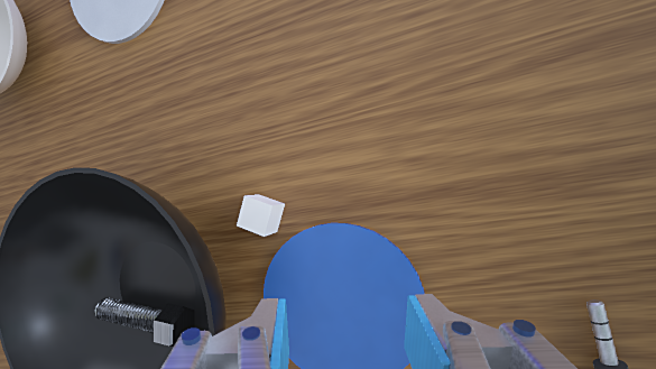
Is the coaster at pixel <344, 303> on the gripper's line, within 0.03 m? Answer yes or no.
no
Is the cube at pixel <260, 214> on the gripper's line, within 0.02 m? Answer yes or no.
no
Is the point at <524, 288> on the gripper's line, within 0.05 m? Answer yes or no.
no
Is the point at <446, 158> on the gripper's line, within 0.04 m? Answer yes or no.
no
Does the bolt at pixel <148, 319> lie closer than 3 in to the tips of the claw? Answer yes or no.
no
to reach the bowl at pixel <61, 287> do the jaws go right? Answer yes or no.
no
